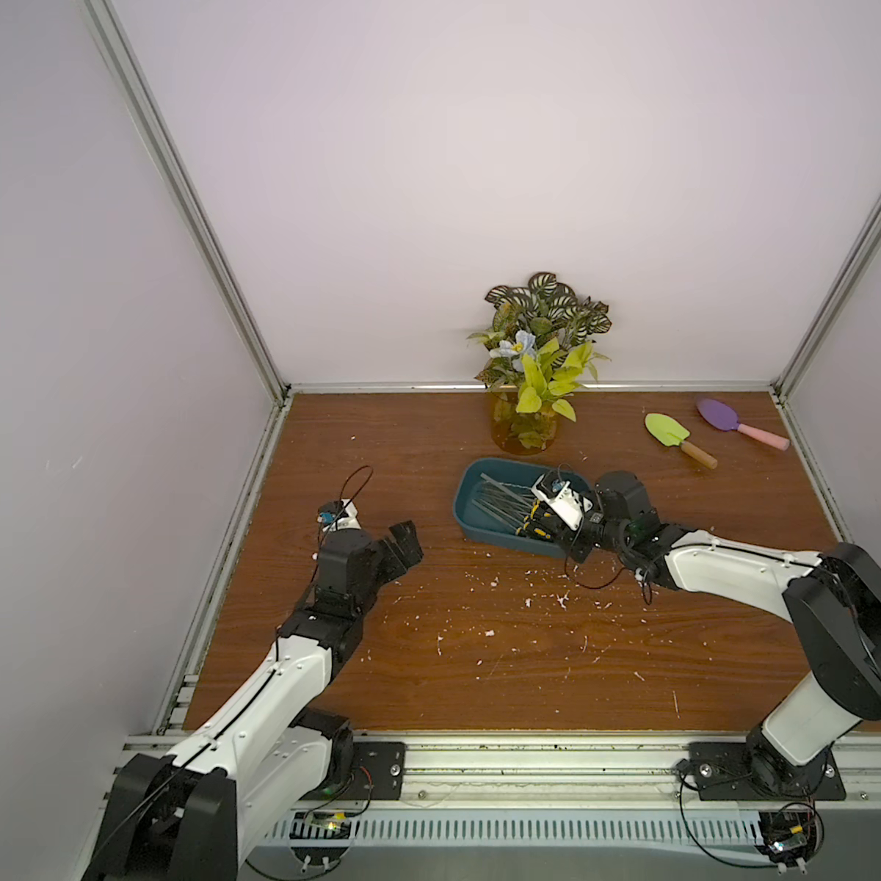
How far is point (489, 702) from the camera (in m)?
0.814
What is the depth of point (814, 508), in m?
1.055
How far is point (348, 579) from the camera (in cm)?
65.3
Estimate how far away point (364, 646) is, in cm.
87.5
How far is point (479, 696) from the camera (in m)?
0.823
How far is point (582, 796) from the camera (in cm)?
74.4
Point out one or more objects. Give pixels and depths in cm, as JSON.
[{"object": "purple trowel pink handle", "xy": [714, 412], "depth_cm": 119.0}, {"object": "artificial plant bouquet", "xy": [541, 335], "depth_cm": 106.0}, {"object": "aluminium rail", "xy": [425, 771], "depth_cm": 77.0}, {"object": "amber glass vase", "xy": [526, 434], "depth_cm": 112.0}, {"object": "green trowel wooden handle", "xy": [672, 433], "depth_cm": 115.3}]
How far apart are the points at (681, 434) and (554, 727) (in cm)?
64.5
